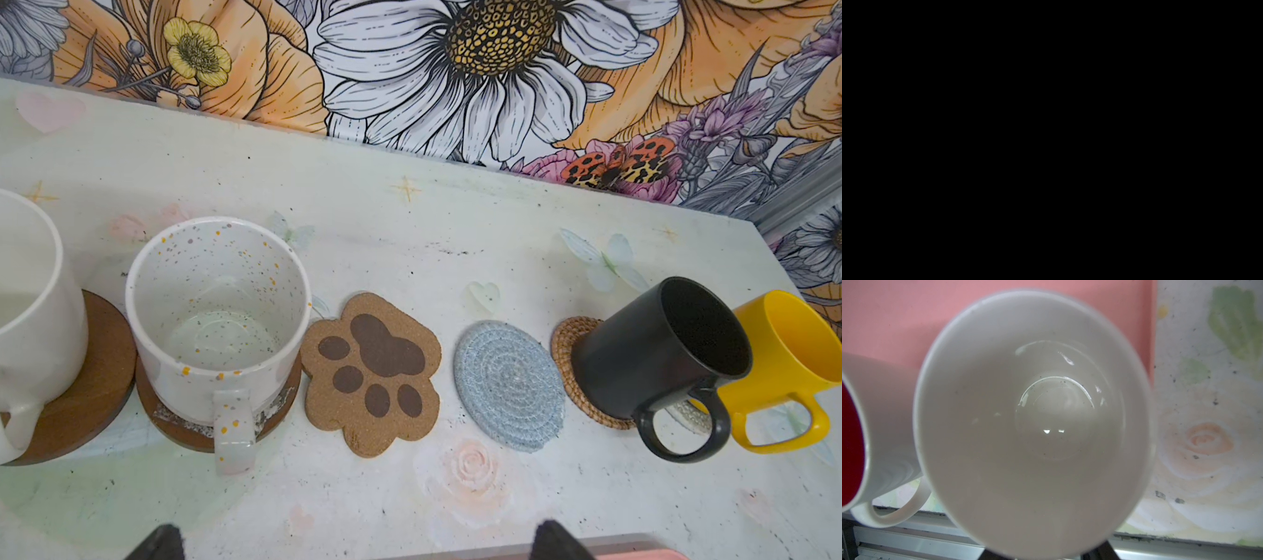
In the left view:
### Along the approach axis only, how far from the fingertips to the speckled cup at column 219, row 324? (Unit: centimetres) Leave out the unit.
20.0

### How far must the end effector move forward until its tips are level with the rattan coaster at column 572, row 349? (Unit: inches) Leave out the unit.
11.0

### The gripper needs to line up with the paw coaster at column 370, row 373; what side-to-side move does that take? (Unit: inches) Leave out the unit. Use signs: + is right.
0.4

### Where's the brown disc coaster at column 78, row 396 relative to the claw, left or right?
left

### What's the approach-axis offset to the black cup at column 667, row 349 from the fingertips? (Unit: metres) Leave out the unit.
0.199

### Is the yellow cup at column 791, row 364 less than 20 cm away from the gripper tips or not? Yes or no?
No

